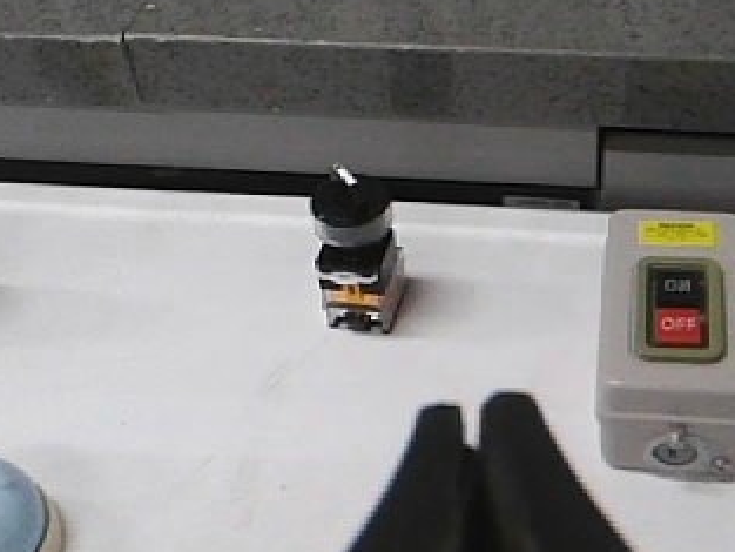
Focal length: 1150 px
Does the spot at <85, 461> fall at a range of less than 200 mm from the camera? No.
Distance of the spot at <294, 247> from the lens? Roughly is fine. 565 mm.
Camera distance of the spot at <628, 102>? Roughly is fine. 501 mm.
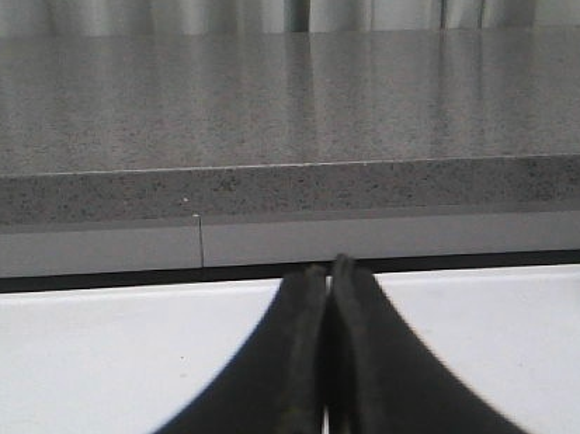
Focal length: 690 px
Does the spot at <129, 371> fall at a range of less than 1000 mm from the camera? Yes.
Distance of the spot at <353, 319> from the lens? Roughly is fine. 101 mm.
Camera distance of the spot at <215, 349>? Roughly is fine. 470 mm.
